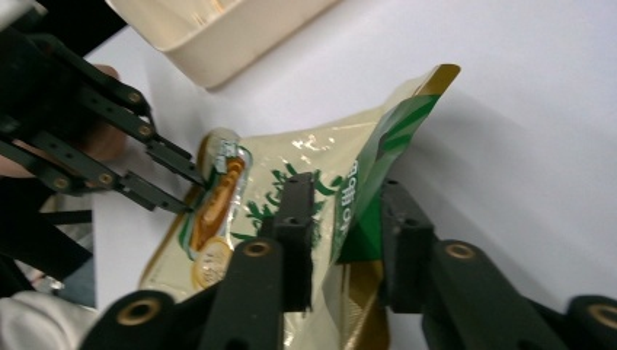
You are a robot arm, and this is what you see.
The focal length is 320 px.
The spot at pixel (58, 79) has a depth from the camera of 188 mm.
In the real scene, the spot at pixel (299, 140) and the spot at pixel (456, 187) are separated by 87 mm, point to point.
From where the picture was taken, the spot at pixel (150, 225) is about 220 mm away.
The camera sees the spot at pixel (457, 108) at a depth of 167 mm.
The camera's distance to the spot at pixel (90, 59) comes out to 460 mm.
